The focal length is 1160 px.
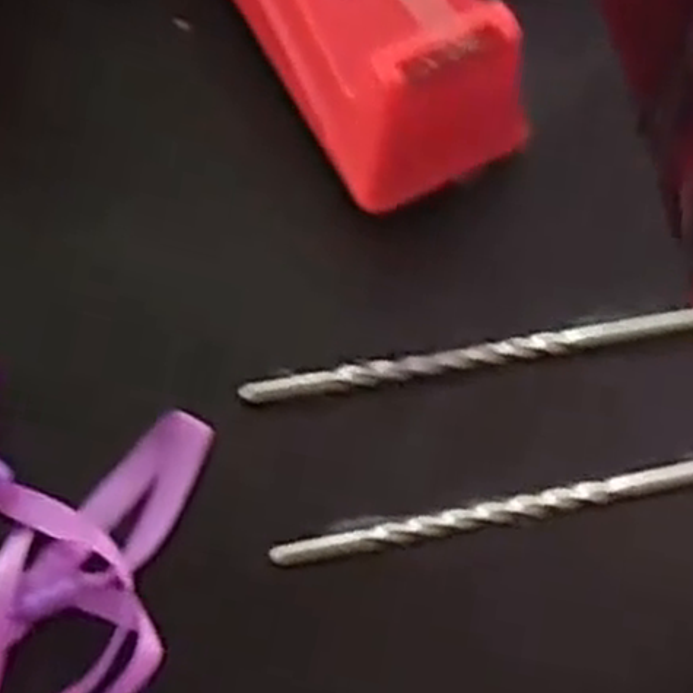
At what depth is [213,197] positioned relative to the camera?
0.584 m

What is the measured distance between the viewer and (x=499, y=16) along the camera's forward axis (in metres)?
0.327

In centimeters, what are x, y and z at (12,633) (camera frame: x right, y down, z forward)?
(-9.0, 7.8, 32.3)

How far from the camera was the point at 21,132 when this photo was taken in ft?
1.770

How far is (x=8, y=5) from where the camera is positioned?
0.510 metres

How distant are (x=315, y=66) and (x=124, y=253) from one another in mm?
249

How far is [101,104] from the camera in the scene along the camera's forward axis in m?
0.551

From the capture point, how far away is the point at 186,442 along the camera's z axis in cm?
34.3

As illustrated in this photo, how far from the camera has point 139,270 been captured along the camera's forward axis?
58.9cm

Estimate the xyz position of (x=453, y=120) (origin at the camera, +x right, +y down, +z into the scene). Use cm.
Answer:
(3.3, -6.9, 35.1)

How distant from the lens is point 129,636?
0.318 metres

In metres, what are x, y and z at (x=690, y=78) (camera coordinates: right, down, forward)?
(0.185, -0.145, 0.614)

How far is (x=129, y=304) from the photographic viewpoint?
1.947 ft
